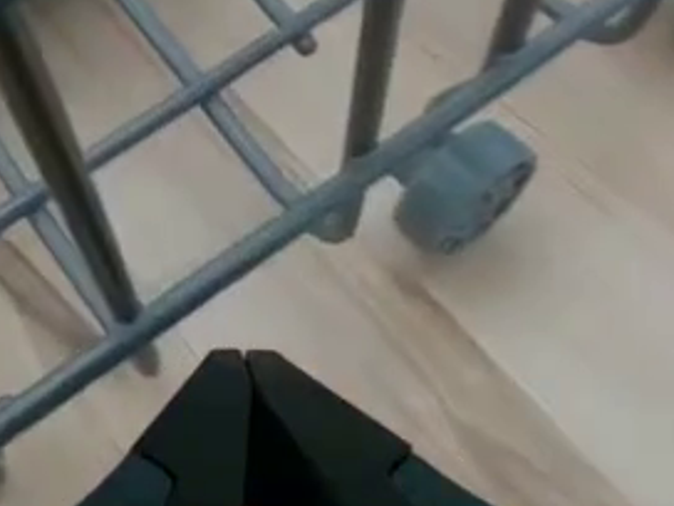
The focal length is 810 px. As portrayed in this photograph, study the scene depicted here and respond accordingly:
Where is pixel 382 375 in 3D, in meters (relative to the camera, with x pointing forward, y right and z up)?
(0.159, 0.008, -0.023)

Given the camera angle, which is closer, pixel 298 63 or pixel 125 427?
pixel 125 427

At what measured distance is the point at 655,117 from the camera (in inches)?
7.22

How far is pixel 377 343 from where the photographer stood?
0.161 metres

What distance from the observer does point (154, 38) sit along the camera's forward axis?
0.604 ft

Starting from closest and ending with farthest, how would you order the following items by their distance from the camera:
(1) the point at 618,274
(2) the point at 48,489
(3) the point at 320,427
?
(3) the point at 320,427, (2) the point at 48,489, (1) the point at 618,274

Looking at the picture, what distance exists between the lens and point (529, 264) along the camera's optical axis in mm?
169

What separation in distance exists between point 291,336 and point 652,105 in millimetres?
91

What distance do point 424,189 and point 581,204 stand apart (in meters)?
0.038

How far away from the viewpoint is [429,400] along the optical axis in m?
0.157

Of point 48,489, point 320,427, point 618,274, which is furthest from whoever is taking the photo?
point 618,274

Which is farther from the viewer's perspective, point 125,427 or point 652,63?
point 652,63

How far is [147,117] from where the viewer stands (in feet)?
0.573

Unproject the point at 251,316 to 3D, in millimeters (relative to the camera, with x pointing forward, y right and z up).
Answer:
(162, -18, -13)

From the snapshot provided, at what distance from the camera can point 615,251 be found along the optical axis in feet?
0.558

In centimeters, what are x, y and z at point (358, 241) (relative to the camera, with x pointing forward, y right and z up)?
(17.0, 0.3, 0.2)

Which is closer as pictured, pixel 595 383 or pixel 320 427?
pixel 320 427

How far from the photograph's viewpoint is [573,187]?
0.176 metres

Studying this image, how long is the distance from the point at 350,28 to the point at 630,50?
0.061 m

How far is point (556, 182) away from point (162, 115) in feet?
0.276

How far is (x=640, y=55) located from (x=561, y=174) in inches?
1.40

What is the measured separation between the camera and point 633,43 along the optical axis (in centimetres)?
19.1

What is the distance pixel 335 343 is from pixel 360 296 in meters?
0.011
